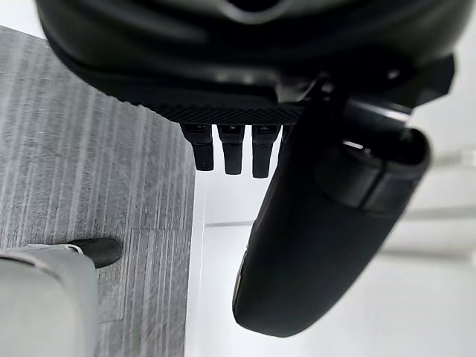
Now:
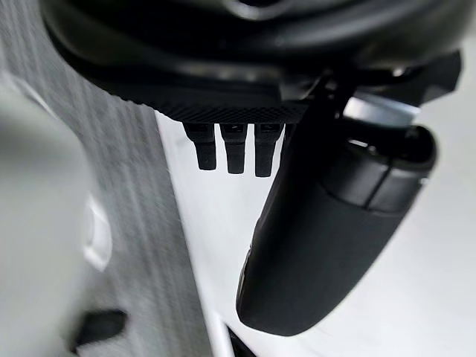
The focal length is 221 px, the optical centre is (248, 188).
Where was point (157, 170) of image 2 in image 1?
[185, 247]
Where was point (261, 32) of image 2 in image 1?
on the gripper
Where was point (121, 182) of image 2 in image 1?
[150, 254]
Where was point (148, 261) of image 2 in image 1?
[149, 344]
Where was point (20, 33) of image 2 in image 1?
[111, 119]
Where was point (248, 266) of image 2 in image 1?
on the gripper
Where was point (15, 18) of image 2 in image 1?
[111, 107]
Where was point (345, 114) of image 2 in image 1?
moved
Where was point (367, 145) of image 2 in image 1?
on the gripper
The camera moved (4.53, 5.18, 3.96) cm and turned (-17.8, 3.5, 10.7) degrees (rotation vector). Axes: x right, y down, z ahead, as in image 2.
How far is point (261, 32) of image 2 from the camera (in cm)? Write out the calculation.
Match in image 1: it moves with the camera, so can't triangulate
Depth ~ 4.0 cm
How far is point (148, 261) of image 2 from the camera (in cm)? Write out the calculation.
Match in image 1: (149, 344)
Lens distortion: small
With the camera's turn undone = (149, 344) rotated by (17.8, -3.5, -10.7) degrees = (170, 274)
Disparity in x = 170 - 148 = 22 px
Pixels from centre = 170 - 248 = -78 px
Depth = (focal length * move right - pixels from centre * move ahead) / disparity = (221 * 4.53 - (-78) * 3.96) / 22 = (1001.13 - (-308.88)) / 22 = 1310.01 / 22 = 59.5 cm
